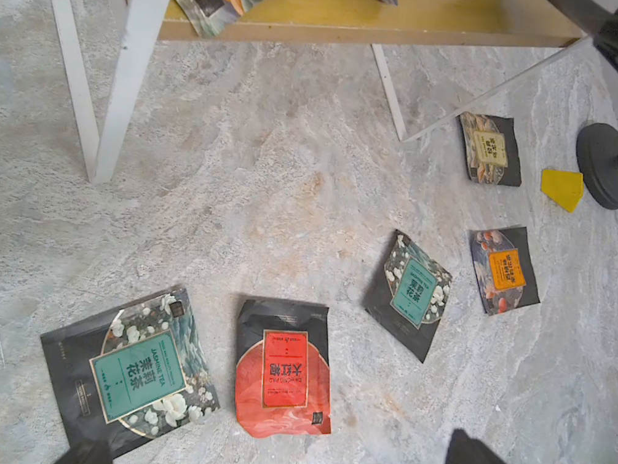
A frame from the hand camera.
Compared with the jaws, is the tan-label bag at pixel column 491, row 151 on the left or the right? right
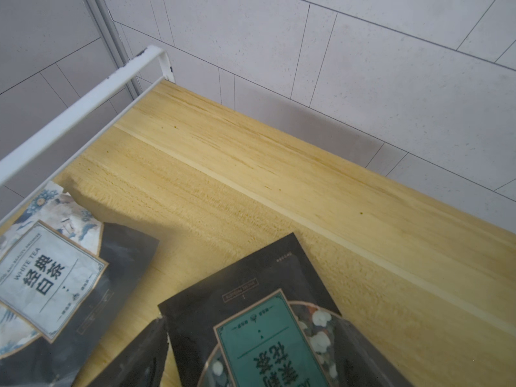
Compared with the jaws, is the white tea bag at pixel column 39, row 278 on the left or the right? left
